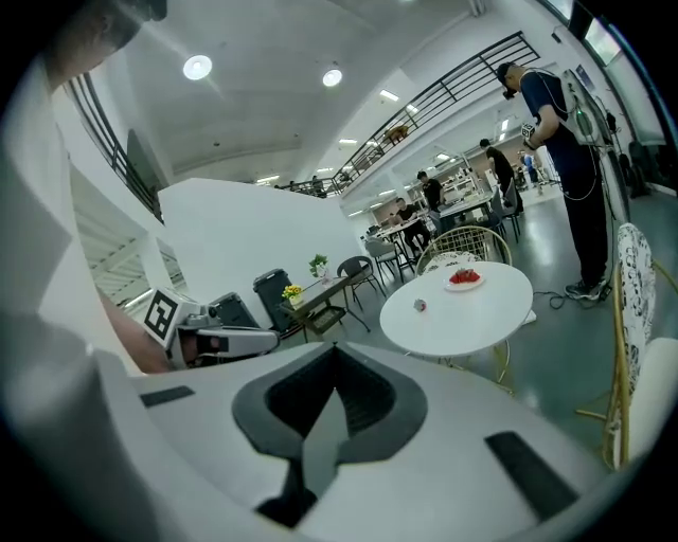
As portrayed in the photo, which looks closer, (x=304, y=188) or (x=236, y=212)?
(x=236, y=212)

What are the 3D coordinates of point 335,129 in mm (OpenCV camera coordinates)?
(-129, -4640, 4379)

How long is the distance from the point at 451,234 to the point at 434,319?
2.511ft

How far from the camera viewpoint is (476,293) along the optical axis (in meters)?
0.388

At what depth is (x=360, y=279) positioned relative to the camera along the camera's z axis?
2.425m

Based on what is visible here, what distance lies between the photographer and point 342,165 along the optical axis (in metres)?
5.646

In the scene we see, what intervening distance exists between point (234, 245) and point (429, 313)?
3.158m

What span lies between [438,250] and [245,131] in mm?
6193

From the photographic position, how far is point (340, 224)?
4.251 m

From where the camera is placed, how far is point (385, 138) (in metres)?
4.109

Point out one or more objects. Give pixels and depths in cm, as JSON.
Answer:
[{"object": "plate", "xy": [464, 287], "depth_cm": 43.7}]

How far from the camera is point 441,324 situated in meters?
0.369

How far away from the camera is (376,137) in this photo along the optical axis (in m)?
4.353

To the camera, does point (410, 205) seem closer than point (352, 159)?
Yes

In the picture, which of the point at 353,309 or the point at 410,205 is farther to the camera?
the point at 410,205

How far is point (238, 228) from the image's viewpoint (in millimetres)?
2740

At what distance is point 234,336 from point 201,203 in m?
3.616

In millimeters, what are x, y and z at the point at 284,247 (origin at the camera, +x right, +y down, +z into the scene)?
(-1121, -429, 3170)
